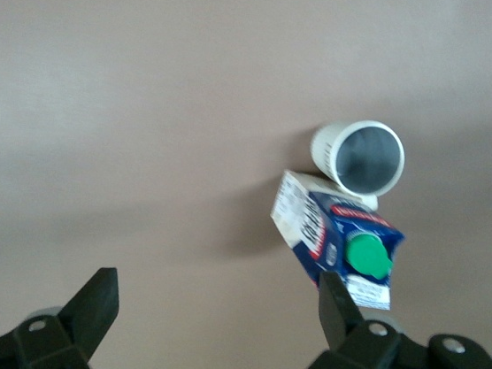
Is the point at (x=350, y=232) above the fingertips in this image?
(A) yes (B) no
A
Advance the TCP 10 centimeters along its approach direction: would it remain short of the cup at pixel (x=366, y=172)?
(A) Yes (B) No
A
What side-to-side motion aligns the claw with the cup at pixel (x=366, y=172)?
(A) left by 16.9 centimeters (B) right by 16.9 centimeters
B
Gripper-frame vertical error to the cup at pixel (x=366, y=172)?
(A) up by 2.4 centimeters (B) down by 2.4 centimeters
A
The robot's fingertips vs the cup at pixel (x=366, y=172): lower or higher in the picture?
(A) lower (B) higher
A
